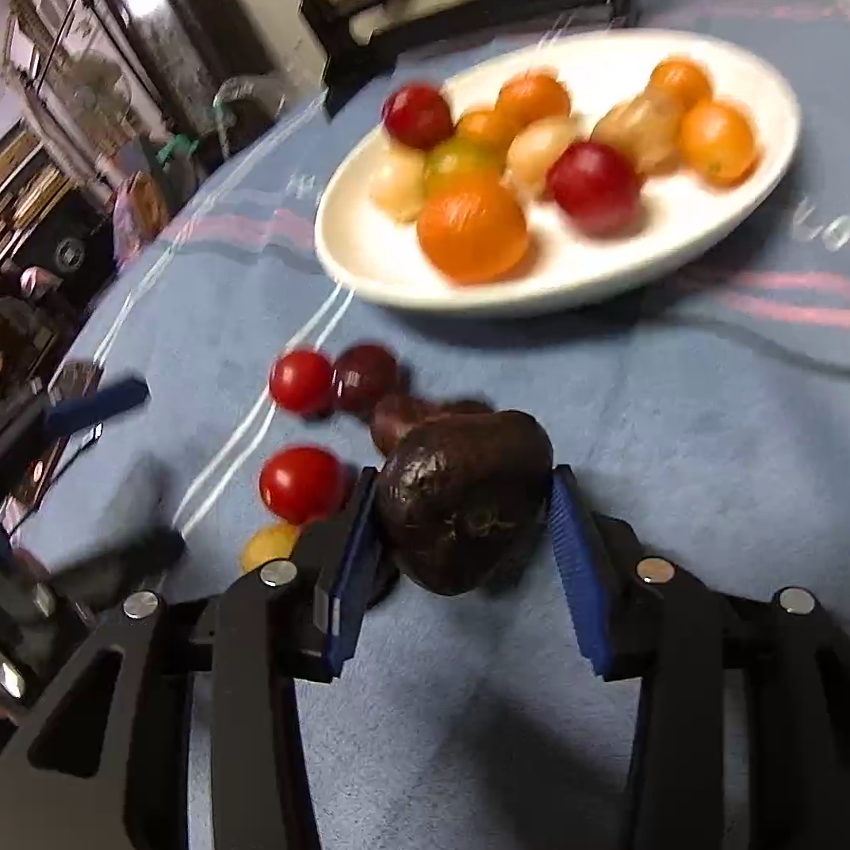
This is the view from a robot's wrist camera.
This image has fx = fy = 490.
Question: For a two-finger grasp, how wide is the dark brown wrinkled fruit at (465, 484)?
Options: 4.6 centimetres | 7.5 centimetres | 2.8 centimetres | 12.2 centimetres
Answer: 4.6 centimetres

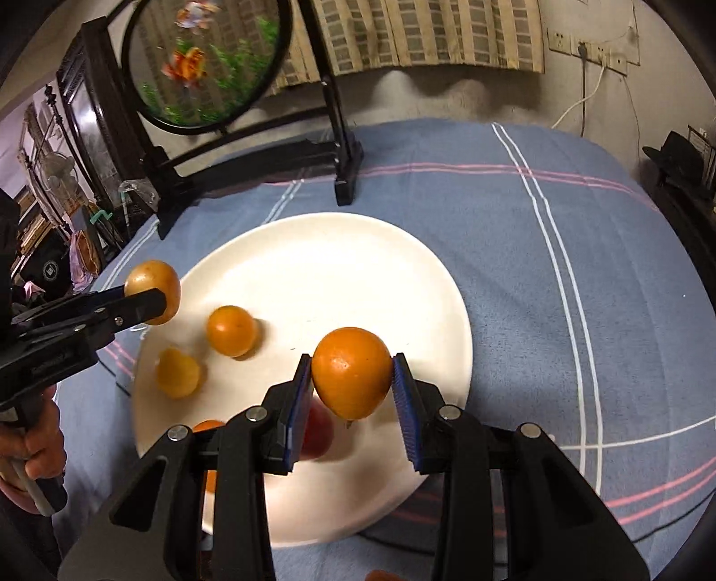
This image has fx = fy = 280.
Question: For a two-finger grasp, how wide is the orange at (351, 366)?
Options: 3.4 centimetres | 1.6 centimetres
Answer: 3.4 centimetres

